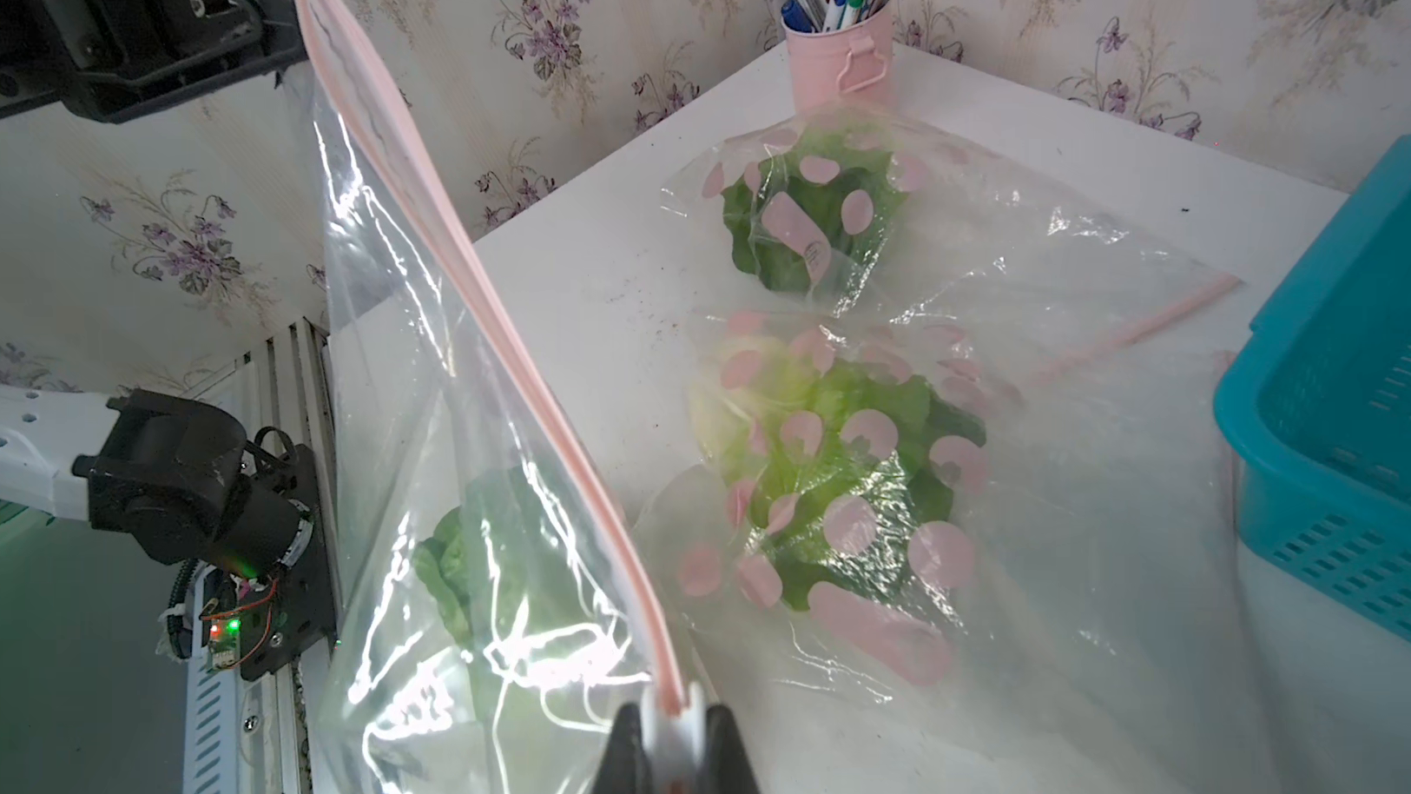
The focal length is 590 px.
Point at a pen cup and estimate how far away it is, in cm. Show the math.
Pixel: (838, 64)
Opposite edges: (788, 61), (891, 53)
Span in the image = √((891 - 788)² + (61 - 53)²) = 103 px
Physical span ≈ 8.6 cm
Depth = focal length · physical span / span in the image = 590 · 8.6 / 103 = 49.3 cm
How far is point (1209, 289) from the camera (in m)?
0.378
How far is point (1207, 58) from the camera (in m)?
0.457
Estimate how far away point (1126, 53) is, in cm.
49.9
